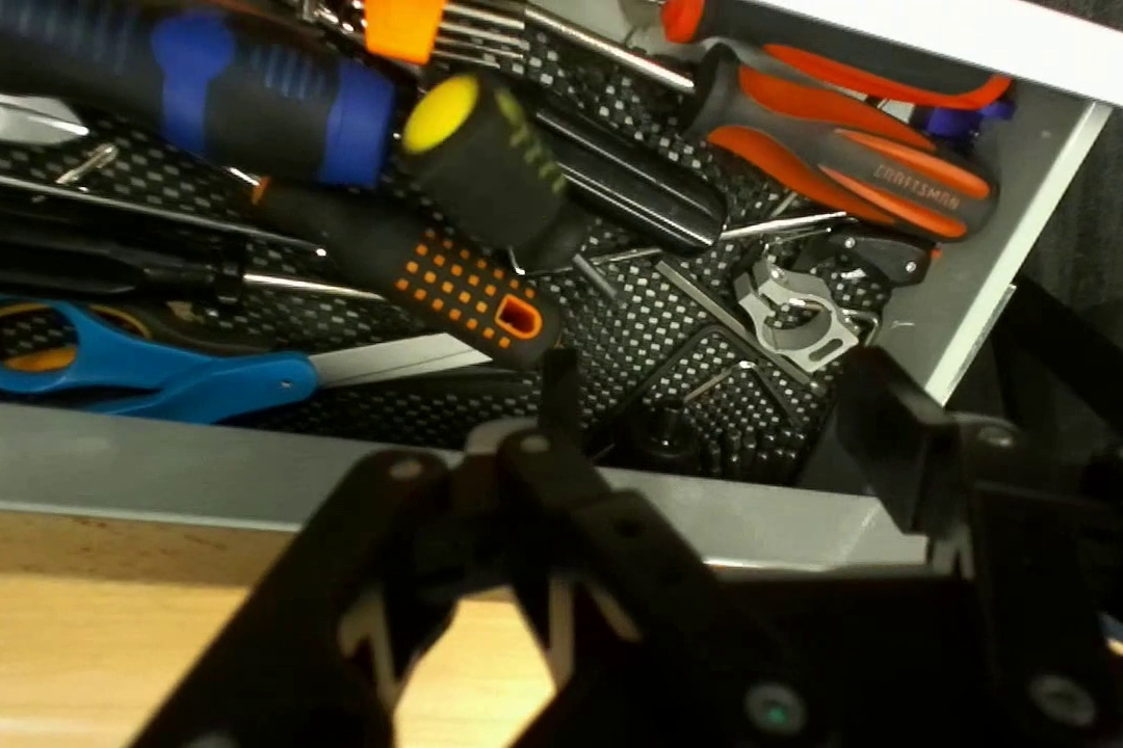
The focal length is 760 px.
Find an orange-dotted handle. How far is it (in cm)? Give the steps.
Pixel: (835, 149)
Endpoints: (820, 201), (862, 102)
Apparent span = √((862 - 820)² + (201 - 102)²) = 108 px
Physical span ≈ 3.3 cm
Depth = focal length · physical span / apparent span = 760 · 3.3 / 108 = 23.2 cm
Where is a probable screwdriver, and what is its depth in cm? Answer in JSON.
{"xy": [854, 60], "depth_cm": 21.3}
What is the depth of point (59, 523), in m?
0.186
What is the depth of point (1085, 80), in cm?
19.9
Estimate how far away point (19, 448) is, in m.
0.201
